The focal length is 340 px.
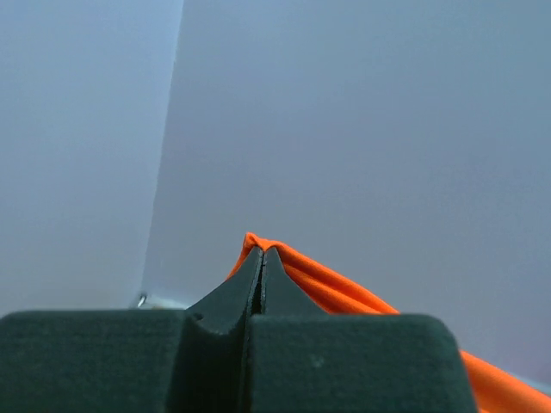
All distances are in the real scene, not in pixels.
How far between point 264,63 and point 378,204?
0.353 metres

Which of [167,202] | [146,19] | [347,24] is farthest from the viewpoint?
[167,202]

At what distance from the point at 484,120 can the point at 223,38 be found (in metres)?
0.488

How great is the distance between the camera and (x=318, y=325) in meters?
0.032

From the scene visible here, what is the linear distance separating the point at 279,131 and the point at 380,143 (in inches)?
7.61

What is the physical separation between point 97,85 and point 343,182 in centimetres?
45.6

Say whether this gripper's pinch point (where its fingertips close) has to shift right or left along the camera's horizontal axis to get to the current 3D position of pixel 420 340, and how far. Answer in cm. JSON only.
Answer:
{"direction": "right", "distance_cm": 2.0}

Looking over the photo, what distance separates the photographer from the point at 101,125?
0.446 meters

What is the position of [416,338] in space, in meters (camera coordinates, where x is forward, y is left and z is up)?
(0.031, -0.013, -0.012)

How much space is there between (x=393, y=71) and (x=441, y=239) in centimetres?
36.0

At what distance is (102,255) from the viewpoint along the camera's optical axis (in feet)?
1.928

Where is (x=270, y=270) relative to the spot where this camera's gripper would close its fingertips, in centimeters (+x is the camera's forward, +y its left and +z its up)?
(-3.9, -0.4, -0.1)

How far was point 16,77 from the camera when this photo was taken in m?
0.296

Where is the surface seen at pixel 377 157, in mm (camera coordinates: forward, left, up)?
(652, -193, 102)

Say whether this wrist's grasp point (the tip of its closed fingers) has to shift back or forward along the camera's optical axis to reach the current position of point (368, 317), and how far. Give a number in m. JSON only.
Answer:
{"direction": "back", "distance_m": 0.116}

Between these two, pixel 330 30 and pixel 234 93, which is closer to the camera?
pixel 330 30

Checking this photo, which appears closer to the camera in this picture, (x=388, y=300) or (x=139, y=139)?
(x=139, y=139)

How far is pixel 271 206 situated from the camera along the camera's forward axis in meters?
0.723

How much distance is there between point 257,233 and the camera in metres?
0.757

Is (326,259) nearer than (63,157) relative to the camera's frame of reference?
No

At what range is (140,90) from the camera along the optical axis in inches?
20.51

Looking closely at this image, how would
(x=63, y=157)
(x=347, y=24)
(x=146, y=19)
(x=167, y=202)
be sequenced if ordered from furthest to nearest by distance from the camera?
(x=167, y=202) > (x=347, y=24) > (x=146, y=19) > (x=63, y=157)

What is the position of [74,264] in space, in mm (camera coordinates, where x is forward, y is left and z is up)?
(502, 305, -81)

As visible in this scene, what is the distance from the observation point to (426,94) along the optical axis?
593 mm

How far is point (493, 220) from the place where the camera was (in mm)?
679

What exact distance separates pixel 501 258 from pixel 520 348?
277 mm

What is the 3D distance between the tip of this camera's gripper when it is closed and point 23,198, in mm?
332
